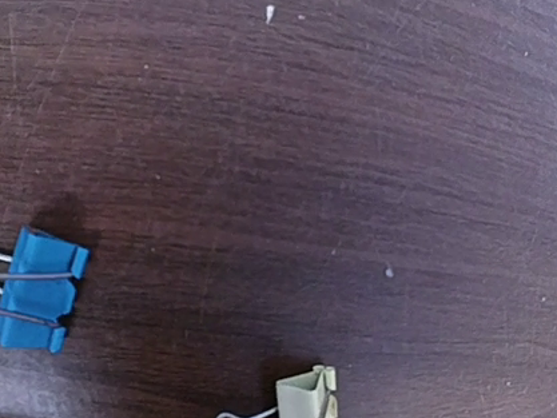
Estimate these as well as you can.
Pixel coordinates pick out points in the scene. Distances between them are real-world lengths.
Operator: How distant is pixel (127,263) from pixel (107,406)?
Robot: 0.037 meters.
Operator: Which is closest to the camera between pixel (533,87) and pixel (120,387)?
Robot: Pixel (120,387).
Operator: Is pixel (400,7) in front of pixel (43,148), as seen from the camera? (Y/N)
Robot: N.
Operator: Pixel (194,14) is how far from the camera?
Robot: 0.108 meters.
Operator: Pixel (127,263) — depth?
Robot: 0.103 meters.
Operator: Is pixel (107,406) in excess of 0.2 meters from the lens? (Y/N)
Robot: N.
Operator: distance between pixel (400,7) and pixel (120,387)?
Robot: 0.132 meters.
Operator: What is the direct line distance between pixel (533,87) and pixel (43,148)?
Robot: 0.158 meters.
